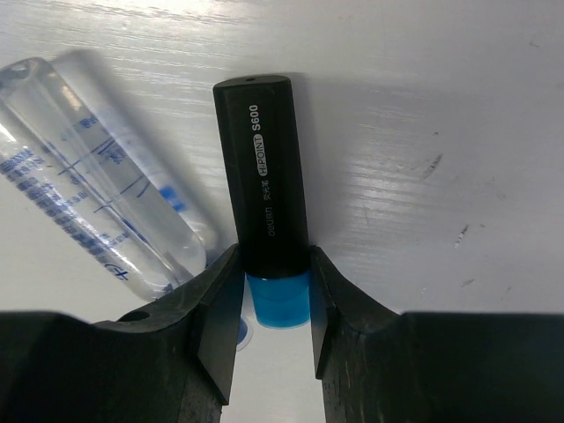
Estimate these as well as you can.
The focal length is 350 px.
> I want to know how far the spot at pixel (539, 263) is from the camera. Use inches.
Its depth is about 5.9 inches.
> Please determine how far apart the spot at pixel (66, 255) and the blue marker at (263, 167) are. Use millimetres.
Straight line: 109 millimetres.
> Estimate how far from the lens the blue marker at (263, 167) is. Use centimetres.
The depth is 10.9 centimetres.
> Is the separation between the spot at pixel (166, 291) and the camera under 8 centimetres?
No
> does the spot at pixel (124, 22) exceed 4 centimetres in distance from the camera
Yes
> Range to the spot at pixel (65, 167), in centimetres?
The spot at pixel (65, 167) sits about 10.4 centimetres away.
